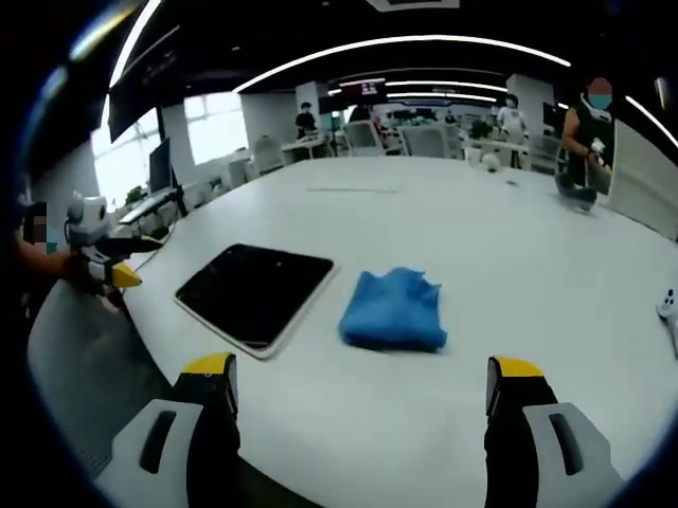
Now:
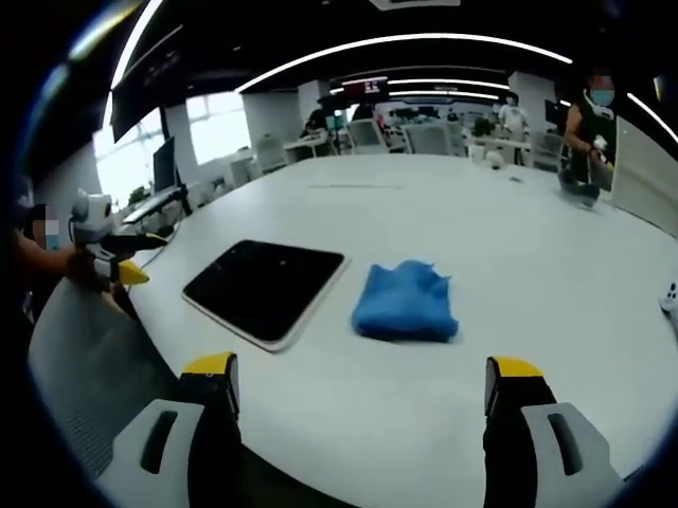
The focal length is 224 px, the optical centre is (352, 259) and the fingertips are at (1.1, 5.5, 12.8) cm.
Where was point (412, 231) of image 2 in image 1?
[405, 236]
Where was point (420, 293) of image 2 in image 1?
[409, 303]
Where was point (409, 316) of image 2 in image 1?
[397, 327]
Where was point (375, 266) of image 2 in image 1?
[365, 273]
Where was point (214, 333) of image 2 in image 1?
[205, 338]
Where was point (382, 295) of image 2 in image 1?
[371, 304]
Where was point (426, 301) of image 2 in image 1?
[415, 310]
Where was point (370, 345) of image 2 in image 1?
[358, 354]
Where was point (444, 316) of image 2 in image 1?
[433, 327]
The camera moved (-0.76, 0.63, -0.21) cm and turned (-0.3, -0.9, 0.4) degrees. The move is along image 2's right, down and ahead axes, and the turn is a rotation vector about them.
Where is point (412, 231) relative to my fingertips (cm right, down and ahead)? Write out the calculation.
Match in image 1: (405, 236)
Lens distortion: small
Without the rotation = (405, 236) rotated by (0.3, 0.9, -0.4) degrees = (409, 234)
Disparity in x = 409 - 412 = -3 px, too small to triangulate
Depth ≈ 34.5 cm
Right of the camera ≈ 9.6 cm
Down from the camera ≈ -4.5 cm
Offset = (right, down, depth) - fingertips = (9.6, -4.5, 34.5) - (1.1, 5.5, 12.8) = (8.5, -10.0, 21.7) cm
Between the fingers? no
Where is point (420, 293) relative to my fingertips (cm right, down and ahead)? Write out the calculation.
Match in image 1: (409, 303)
Lens distortion: small
Without the rotation = (409, 303) rotated by (0.3, 0.9, -0.4) degrees = (413, 302)
Disparity in y = 302 - 293 = 9 px, too small to triangulate
Depth ≈ 20.4 cm
Right of the camera ≈ 6.4 cm
Down from the camera ≈ 3.3 cm
Offset = (right, down, depth) - fingertips = (6.4, 3.3, 20.4) - (1.1, 5.5, 12.8) = (5.3, -2.2, 7.6) cm
Between the fingers? no
